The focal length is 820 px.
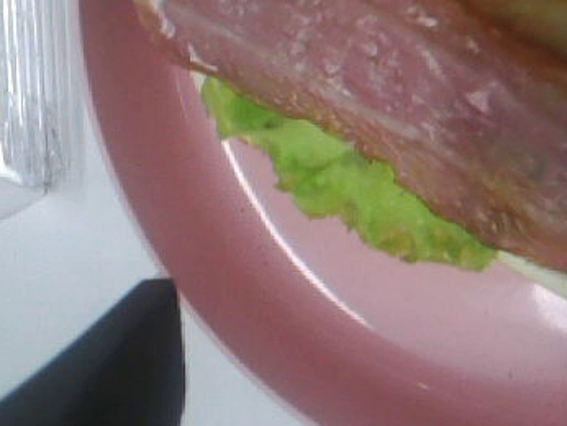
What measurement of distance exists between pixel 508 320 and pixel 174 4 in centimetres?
11.3

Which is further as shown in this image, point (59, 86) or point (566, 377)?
point (59, 86)

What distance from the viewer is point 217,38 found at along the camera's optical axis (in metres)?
0.19

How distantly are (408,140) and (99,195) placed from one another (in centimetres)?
15.0

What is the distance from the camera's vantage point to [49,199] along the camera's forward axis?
0.31m

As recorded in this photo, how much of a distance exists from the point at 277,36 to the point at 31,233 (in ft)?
0.57

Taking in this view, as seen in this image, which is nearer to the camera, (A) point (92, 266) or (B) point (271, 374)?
(B) point (271, 374)

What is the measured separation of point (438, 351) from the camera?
0.22 m

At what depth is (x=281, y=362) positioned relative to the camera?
231mm

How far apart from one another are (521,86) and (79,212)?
7.49 inches

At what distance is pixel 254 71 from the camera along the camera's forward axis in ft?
0.61

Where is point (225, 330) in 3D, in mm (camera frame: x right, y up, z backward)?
(-15, -32, -232)

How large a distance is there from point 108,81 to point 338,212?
0.08 m

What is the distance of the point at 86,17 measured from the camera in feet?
0.72

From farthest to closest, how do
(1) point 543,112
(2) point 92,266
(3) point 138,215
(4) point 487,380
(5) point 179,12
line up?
(2) point 92,266 → (3) point 138,215 → (4) point 487,380 → (5) point 179,12 → (1) point 543,112

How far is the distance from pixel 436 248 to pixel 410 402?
0.05 m

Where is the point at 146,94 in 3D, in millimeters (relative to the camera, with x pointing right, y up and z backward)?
(-38, 33, -232)

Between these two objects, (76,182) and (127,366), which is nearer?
(127,366)

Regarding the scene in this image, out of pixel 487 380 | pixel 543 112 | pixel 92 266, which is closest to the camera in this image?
pixel 543 112

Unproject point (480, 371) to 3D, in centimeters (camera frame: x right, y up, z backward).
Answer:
(5.1, -4.0, -21.3)

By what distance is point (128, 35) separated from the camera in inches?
8.88

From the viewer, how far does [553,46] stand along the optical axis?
149mm

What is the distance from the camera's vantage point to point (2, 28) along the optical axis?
0.29 m
